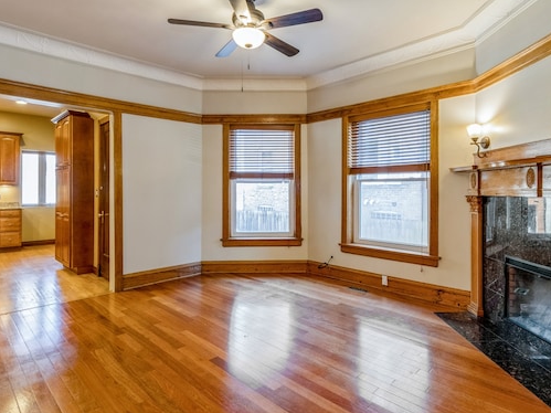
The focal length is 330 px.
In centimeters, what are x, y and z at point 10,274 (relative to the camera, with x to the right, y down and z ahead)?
(-412, 105, 524)

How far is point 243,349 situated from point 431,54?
3.74 metres

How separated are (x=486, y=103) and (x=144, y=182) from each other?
422cm

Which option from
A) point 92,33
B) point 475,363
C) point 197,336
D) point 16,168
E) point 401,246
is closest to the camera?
point 475,363

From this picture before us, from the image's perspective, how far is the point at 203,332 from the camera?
3090mm

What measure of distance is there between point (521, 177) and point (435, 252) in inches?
52.9

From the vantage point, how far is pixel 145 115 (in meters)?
4.57

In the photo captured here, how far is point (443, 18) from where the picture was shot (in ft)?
10.6

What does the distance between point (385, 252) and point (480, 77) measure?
2.23m

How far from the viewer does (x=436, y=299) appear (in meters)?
3.86

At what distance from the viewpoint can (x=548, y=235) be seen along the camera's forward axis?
103 inches

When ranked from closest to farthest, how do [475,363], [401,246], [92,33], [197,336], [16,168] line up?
[475,363]
[197,336]
[92,33]
[401,246]
[16,168]

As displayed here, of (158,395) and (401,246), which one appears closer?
(158,395)

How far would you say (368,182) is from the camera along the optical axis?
455 cm

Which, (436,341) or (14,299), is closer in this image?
(436,341)

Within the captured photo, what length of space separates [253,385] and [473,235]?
2.73 meters

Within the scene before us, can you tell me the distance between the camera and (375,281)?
4.38 m

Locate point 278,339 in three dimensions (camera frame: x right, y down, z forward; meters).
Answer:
(0.03, 1.17, 2.96)

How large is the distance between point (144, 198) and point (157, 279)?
1.17 meters

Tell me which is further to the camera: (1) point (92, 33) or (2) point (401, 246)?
(2) point (401, 246)

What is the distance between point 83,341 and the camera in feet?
9.60

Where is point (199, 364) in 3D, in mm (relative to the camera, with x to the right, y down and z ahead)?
(-573, 1191, 2532)

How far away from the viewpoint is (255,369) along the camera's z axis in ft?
8.11
